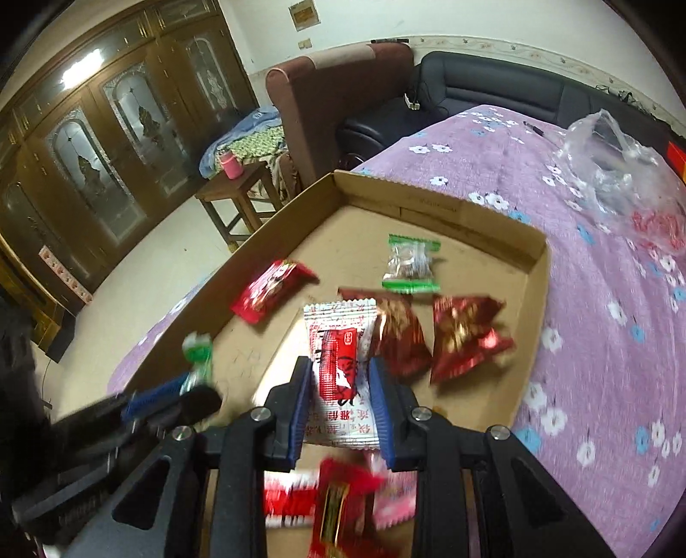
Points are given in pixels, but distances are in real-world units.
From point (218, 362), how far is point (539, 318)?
218mm

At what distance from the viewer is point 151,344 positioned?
0.693ft

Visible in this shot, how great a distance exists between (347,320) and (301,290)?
7.8 cm

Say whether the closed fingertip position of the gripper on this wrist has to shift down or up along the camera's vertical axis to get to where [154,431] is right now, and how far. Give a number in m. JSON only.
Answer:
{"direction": "down", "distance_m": 0.024}

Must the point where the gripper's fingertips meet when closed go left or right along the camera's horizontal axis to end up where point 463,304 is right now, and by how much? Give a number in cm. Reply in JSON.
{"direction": "right", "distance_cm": 7.1}

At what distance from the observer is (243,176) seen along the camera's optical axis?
1.140 m

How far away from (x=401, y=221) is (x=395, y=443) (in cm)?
20.0

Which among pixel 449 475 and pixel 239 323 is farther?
pixel 239 323

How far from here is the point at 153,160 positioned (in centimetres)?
196.7

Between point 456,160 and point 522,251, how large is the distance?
18.1 cm

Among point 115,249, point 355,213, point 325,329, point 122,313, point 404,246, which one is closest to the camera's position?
point 325,329

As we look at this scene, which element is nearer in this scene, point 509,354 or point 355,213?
point 509,354

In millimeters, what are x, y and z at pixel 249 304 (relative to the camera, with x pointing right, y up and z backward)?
(-66, -6, -188)

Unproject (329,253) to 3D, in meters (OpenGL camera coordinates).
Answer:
(-0.008, 0.036, -0.221)

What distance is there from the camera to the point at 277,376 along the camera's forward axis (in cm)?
15.2

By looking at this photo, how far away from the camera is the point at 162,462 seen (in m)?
0.050

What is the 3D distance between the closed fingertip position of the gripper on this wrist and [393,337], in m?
0.034

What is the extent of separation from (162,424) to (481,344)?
0.163 m

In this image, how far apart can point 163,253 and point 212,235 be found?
0.567 meters

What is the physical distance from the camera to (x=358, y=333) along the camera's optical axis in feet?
0.419

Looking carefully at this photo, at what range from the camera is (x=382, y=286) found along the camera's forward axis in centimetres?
19.2

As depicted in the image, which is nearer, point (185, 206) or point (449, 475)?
point (449, 475)

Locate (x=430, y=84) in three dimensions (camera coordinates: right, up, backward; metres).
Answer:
(0.506, 1.168, -1.042)

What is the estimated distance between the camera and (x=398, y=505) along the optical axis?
0.099 m

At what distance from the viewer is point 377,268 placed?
0.202 metres

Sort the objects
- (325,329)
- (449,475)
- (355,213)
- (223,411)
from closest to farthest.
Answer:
(449,475)
(325,329)
(223,411)
(355,213)

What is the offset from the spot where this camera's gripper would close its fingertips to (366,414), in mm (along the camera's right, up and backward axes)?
(11, -14, 24)
